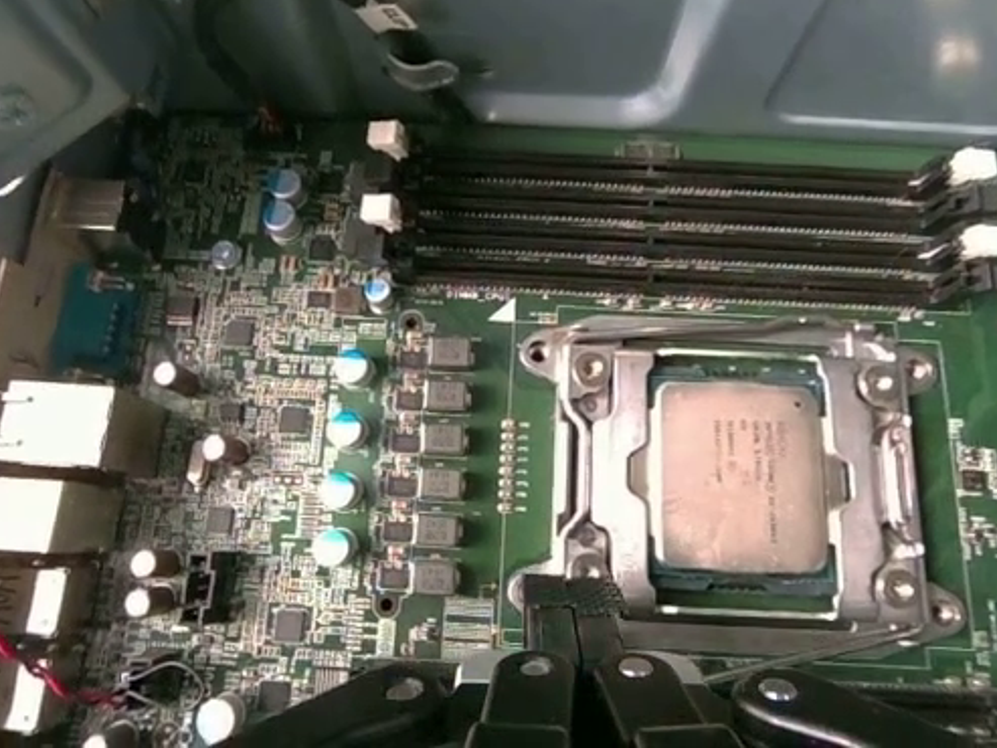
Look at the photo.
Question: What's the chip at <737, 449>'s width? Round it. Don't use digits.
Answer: four centimetres

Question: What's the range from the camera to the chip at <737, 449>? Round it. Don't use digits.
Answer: eighteen centimetres

